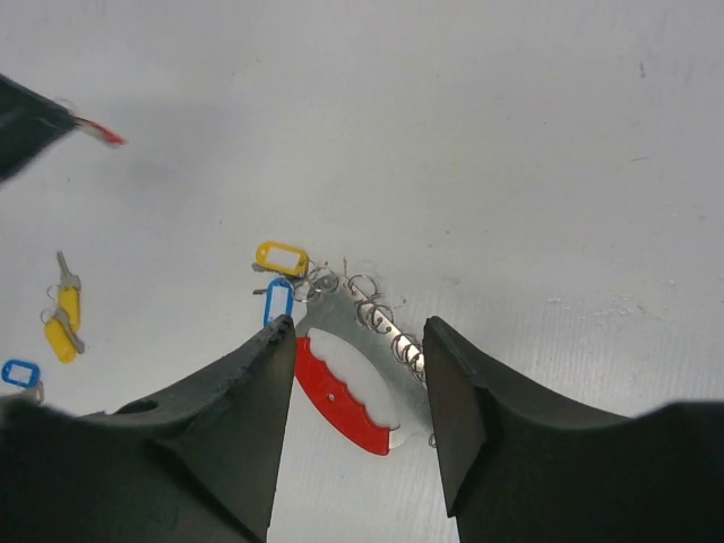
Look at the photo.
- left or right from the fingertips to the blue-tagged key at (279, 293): left
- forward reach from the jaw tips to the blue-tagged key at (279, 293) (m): 0.141
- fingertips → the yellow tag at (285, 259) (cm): 23.4
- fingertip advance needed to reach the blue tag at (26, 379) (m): 0.111
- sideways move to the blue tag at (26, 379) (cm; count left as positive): 33.1
